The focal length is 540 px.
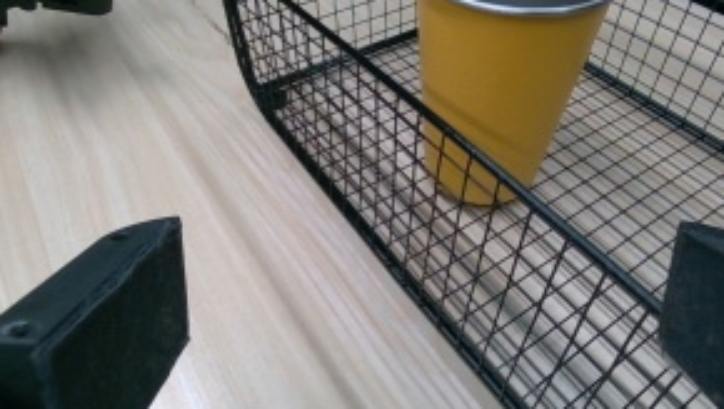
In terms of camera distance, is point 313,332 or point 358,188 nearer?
point 313,332

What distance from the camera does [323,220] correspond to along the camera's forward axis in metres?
0.283

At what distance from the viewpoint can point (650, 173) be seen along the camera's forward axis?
0.982 feet

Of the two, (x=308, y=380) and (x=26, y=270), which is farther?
(x=26, y=270)

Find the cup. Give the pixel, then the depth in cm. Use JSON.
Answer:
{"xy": [510, 61], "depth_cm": 20.2}

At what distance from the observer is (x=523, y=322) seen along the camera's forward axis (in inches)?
9.29

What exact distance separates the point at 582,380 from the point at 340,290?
11.0 centimetres

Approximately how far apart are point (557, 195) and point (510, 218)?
31mm

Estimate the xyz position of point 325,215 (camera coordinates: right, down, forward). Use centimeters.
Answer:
(-1.9, 0.6, 28.6)

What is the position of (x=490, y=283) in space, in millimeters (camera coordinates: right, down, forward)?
(60, 37, 252)

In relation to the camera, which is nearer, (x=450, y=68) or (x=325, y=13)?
(x=450, y=68)

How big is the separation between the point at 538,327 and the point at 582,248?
0.357 feet

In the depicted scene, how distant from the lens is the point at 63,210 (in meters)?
0.293

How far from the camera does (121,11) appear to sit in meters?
0.446

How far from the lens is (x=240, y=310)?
0.248 meters

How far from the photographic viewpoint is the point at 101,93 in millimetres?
367

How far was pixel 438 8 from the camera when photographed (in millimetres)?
203

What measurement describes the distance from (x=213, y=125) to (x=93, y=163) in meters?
0.072
